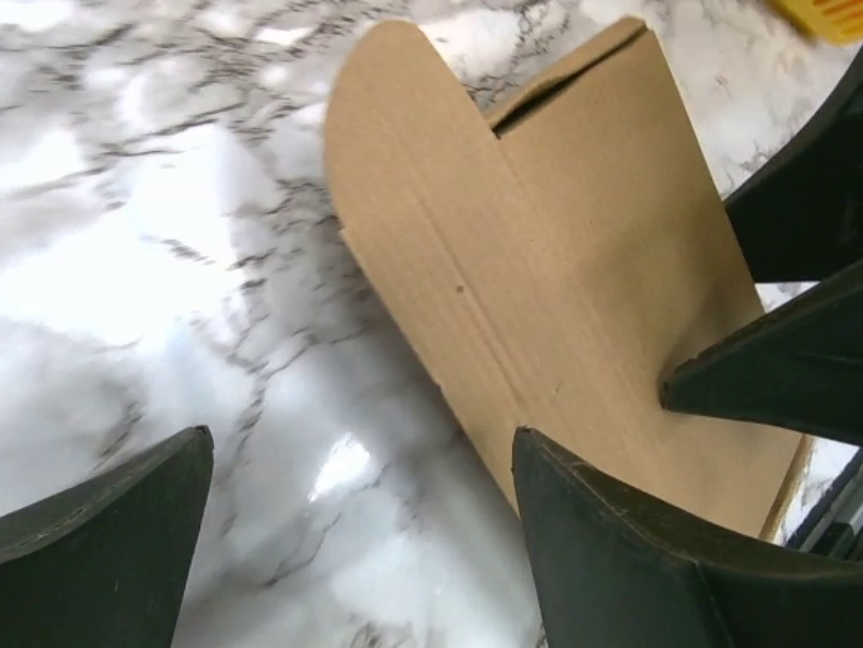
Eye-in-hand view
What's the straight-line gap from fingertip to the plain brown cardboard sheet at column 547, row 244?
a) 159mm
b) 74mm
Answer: b
